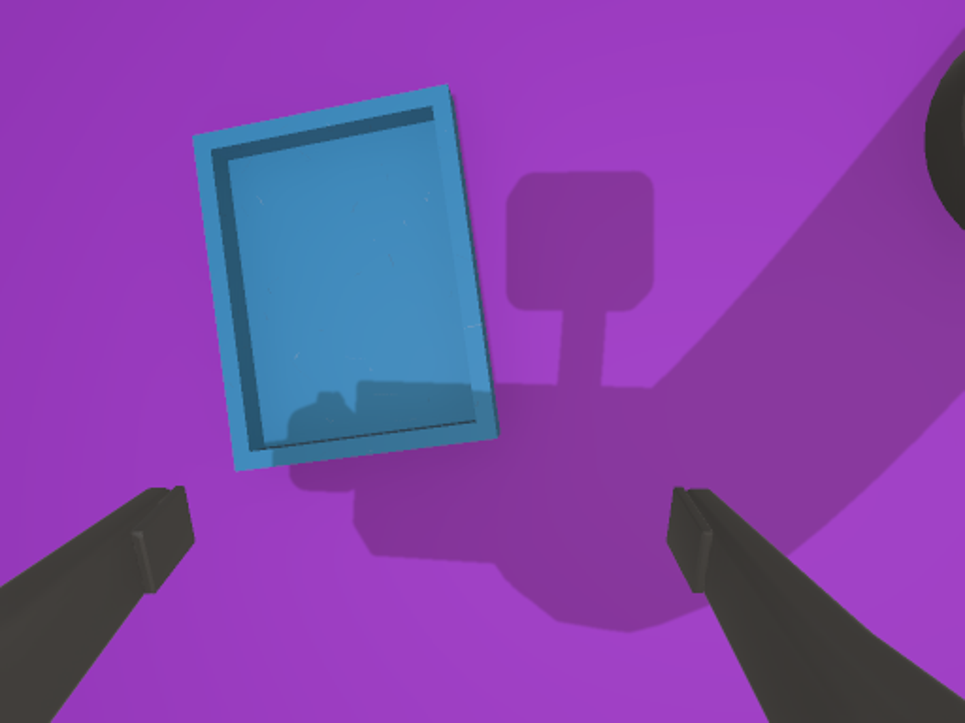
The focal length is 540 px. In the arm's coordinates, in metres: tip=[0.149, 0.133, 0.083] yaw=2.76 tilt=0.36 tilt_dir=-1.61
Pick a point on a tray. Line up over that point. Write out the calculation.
Tray: at (345, 281)
Spot straight below the gripper: (477, 454)
Error right in the picture ≈ -0.051 m
Error up in the picture ≈ 0.066 m
Picture right, in the arm's axes = (cos(yaw), sin(yaw)) = (cos(2.76), sin(2.76)) = (-0.928, 0.372)
Picture up, in the arm's axes = (-sin(yaw), cos(yaw)) = (-0.372, -0.928)
Move = error right · picture right + error up · picture up = -0.051 · (-0.928, 0.372) + 0.066 · (-0.372, -0.928) = (0.023, -0.080) m
Target = tip + move = (0.149, 0.133) + (0.023, -0.080) = (0.172, 0.053) m
Distance to move = √(0.023² + (-0.080)²) = 0.083 m
Already lined up (within 0.02 m)? 0.083 ≥ 0.02, so no
